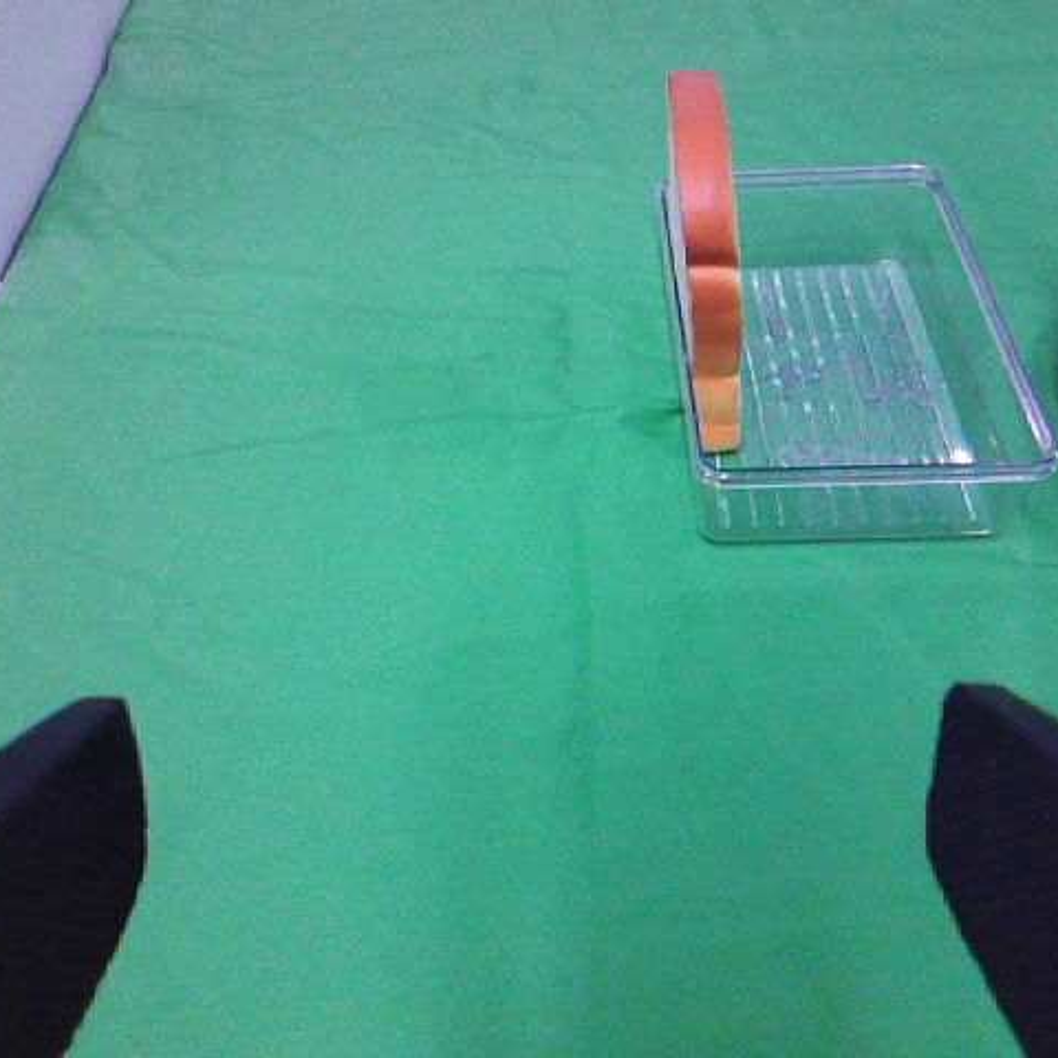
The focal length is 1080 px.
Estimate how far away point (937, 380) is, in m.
0.50
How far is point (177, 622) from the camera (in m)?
0.43
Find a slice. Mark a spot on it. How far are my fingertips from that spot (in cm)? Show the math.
Where the fingertips would meet: pixel (532, 766), depth ≈ 12.1 cm
Slice: pixel (702, 155), depth ≈ 39.8 cm
Forward = object depth - fingertip depth = 39.8 - 12.1 = 27.7 cm
Right of the fingertips ≈ 6.2 cm
Down from the fingertips ≈ -15.0 cm
Straight-line distance = sqrt(forward^2 + right^2 + down^2) = sqrt(27.7^2 + 6.2^2 + (-15.0)^2) = 32.1 cm
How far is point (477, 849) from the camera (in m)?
0.37
